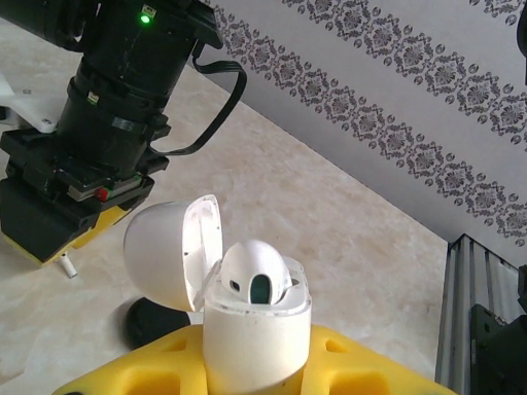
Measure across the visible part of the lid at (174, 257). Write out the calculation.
Physical size ≈ 2.1 cm
Edge pixels: (168, 204), (180, 310)
Size in pixels = √((180 - 168)² + (310 - 204)²) = 107 px
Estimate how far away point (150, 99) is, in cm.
24.3
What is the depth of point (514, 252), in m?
0.69
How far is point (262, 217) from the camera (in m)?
0.48
